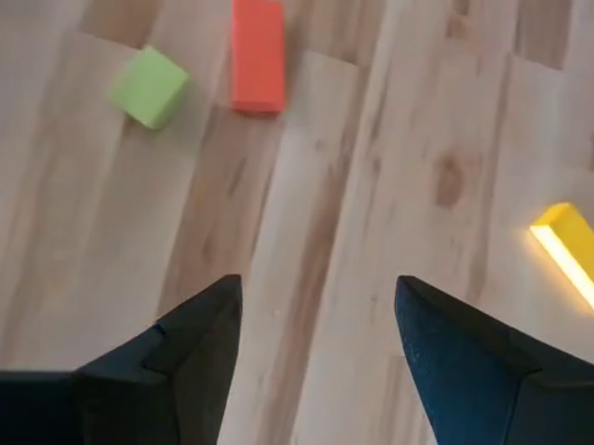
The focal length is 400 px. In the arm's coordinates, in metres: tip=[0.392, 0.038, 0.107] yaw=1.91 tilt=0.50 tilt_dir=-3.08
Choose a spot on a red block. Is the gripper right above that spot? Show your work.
Red block: pixel (259, 29)
Spot straight below the gripper: (275, 287)
Offset right in the picture ≈ -0.012 m
Offset up in the picture ≈ 0.146 m
Picture right, in the arm's axes = (cos(yaw), sin(yaw)) = (cos(1.91), sin(1.91)) = (-0.333, 0.943)
Picture up, in the arm's axes = (-sin(yaw), cos(yaw)) = (-0.943, -0.333)
Move = offset right * picture right + offset up * picture up = -0.012 * (-0.333, 0.943) + 0.146 * (-0.943, -0.333) = (-0.134, -0.060) m
New position = tip + move = (0.392, 0.038) + (-0.134, -0.060) = (0.258, -0.022) m
Distance to move = sqrt((-0.134)^2 + (-0.060)^2) = 0.147 m
Lined up (within 0.02 m)? 0.147 >= 0.02, so no
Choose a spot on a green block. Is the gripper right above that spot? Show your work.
Green block: pixel (150, 87)
Spot straight below the gripper: (275, 287)
Offset right in the picture ≈ -0.070 m
Offset up in the picture ≈ 0.106 m
Picture right, in the arm's axes = (cos(yaw), sin(yaw)) = (cos(1.91), sin(1.91)) = (-0.333, 0.943)
Picture up, in the arm's axes = (-sin(yaw), cos(yaw)) = (-0.943, -0.333)
Move = offset right * picture right + offset up * picture up = -0.070 * (-0.333, 0.943) + 0.106 * (-0.943, -0.333) = (-0.077, -0.101) m
New position = tip + move = (0.392, 0.038) + (-0.077, -0.101) = (0.315, -0.063) m
Distance to move = sqrt((-0.077)^2 + (-0.101)^2) = 0.127 m
Lined up (within 0.02 m)? 0.127 >= 0.02, so no
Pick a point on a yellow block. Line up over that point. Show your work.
Yellow block: pixel (562, 230)
Spot straight below the gripper: (275, 287)
Offset right in the picture ≈ 0.177 m
Offset up in the picture ≈ 0.034 m
Picture right, in the arm's axes = (cos(yaw), sin(yaw)) = (cos(1.91), sin(1.91)) = (-0.333, 0.943)
Picture up, in the arm's axes = (-sin(yaw), cos(yaw)) = (-0.943, -0.333)
Move = offset right * picture right + offset up * picture up = 0.177 * (-0.333, 0.943) + 0.034 * (-0.943, -0.333) = (-0.091, 0.156) m
New position = tip + move = (0.392, 0.038) + (-0.091, 0.156) = (0.301, 0.194) m
Distance to move = sqrt((-0.091)^2 + 0.156^2) = 0.181 m
Lined up before moving (within 0.02 m)? 0.181 >= 0.02, so no
